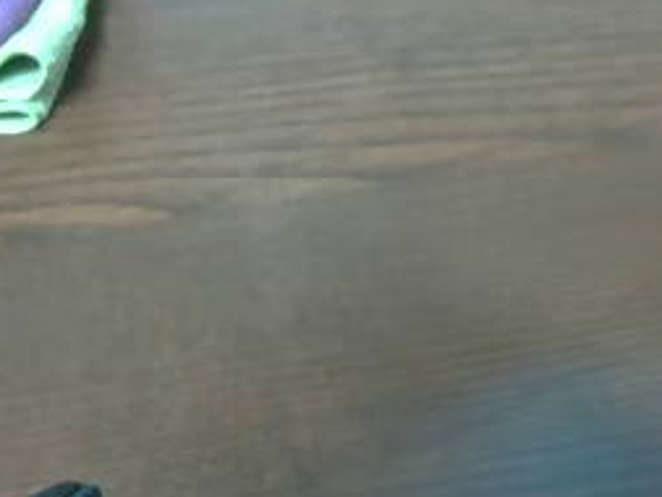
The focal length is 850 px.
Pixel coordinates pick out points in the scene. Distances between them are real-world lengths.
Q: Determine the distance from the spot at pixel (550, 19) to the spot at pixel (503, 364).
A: 7.5 inches
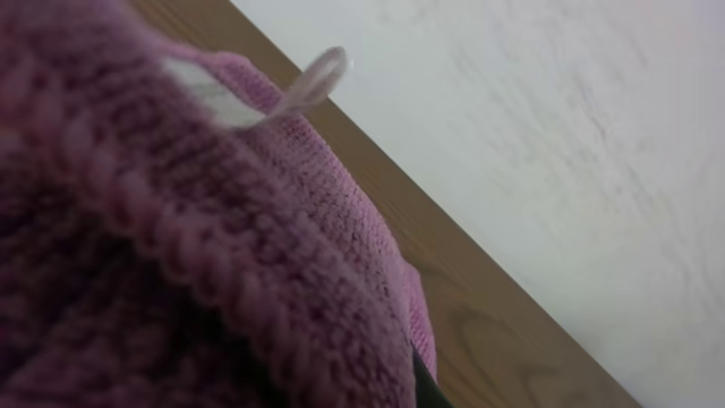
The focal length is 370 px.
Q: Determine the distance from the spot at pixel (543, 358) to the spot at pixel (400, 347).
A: 16.1 inches
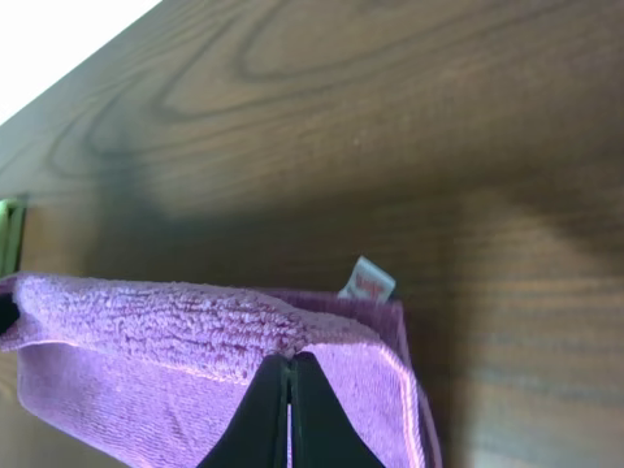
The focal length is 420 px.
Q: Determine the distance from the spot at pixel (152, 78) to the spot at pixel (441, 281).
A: 11.4 inches
